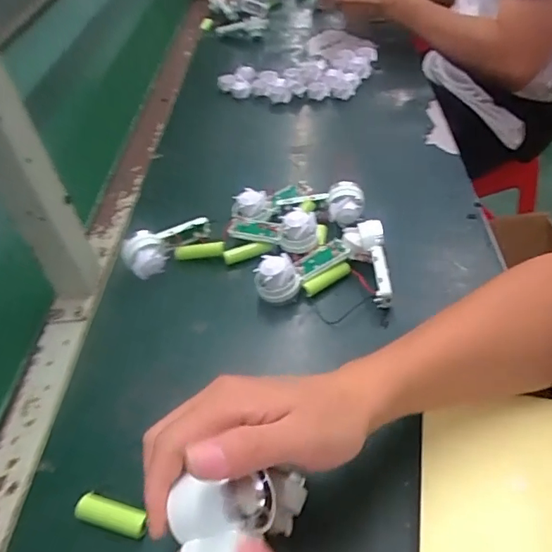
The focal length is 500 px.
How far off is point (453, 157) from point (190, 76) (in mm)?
434

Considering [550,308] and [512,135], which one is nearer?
[550,308]

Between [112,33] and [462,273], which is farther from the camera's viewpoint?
[112,33]

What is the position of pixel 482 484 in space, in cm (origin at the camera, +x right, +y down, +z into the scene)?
(14.5, 14.7, 35.2)

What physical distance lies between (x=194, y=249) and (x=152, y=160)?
8.23 inches

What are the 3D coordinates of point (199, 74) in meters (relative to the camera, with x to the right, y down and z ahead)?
(-0.121, -0.317, 0.790)

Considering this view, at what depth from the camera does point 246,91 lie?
0.752 meters

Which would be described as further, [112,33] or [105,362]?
[112,33]

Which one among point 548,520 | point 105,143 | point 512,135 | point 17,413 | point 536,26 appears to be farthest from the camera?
point 105,143

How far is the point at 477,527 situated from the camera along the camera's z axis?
0.345 m

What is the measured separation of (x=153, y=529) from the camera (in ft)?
0.842

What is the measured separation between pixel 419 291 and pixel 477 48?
1.629ft

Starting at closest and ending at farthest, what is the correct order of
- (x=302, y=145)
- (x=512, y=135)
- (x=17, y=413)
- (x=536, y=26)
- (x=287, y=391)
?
1. (x=287, y=391)
2. (x=17, y=413)
3. (x=302, y=145)
4. (x=536, y=26)
5. (x=512, y=135)

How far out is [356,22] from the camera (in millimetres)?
863

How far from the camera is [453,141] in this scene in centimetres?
63.7

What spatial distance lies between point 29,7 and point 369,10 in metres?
1.154

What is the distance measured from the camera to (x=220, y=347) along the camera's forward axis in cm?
45.2

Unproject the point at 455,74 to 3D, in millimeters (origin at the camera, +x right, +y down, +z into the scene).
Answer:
(329, -369, 920)

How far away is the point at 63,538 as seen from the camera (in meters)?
0.350

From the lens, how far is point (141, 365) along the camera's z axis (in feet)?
1.479

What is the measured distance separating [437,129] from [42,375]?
0.543 m

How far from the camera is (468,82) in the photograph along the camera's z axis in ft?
2.976

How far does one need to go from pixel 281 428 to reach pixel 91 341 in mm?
279
